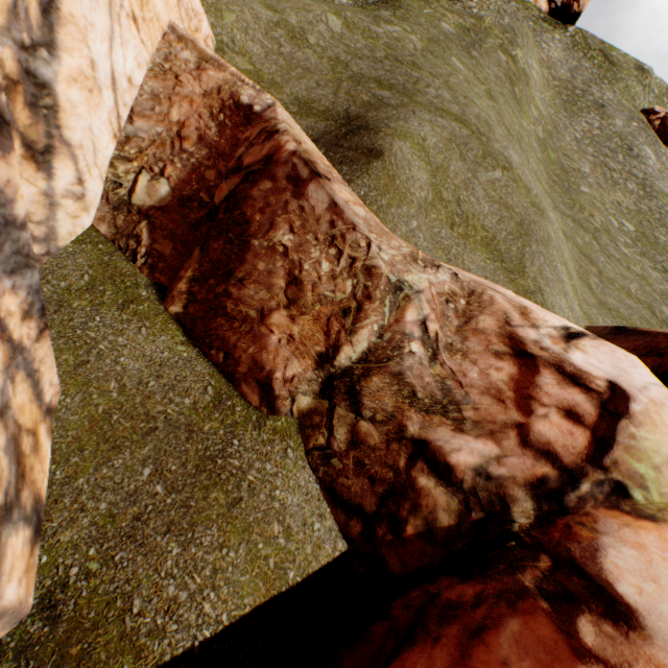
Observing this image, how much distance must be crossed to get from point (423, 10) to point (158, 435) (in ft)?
96.8

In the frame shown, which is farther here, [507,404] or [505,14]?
[505,14]

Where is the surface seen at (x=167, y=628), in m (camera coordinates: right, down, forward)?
(-1.59, 2.82, 3.19)

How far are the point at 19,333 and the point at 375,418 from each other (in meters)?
4.34

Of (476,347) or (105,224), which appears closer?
(476,347)

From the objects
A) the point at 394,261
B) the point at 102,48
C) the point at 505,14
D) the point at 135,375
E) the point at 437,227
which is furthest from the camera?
the point at 505,14

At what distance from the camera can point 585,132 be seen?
29.6 m

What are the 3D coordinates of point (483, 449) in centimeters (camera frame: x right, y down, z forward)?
(188, 145, 420)

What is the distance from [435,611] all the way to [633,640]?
1.44 m

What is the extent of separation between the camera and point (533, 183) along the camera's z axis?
37.9ft

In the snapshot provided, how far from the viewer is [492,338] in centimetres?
522

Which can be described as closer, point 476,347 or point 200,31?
point 476,347

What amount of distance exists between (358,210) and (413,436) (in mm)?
3747

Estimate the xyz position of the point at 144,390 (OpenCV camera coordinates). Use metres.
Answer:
(-2.69, 0.81, 4.74)

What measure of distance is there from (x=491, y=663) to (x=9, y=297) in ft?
18.3

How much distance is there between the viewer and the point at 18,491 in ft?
11.1

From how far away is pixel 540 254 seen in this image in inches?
371

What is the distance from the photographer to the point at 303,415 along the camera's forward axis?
479cm

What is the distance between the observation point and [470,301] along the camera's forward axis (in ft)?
18.9

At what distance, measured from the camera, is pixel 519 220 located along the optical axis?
31.4 feet

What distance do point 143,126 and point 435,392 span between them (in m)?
7.85

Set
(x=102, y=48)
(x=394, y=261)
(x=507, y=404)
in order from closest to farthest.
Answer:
(x=507, y=404)
(x=394, y=261)
(x=102, y=48)

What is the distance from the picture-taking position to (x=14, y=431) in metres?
3.49
